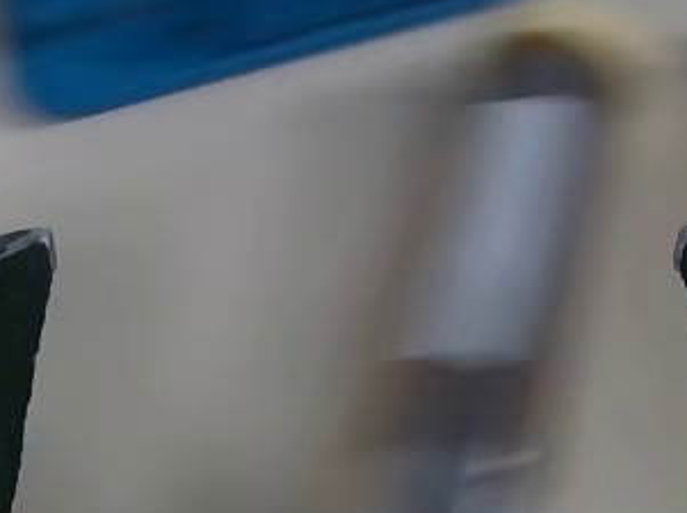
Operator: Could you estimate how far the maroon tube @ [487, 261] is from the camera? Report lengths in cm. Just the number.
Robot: 16.1
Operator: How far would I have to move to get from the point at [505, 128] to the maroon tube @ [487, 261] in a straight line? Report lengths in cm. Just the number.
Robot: 3.0
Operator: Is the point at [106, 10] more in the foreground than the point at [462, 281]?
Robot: nope
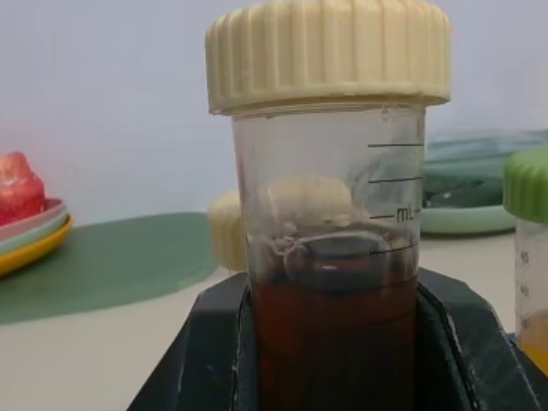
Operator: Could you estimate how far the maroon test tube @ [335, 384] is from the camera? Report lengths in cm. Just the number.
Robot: 7.6
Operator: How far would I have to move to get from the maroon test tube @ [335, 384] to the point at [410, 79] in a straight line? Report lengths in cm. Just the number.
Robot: 4.0
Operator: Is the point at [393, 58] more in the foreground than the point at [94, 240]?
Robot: yep
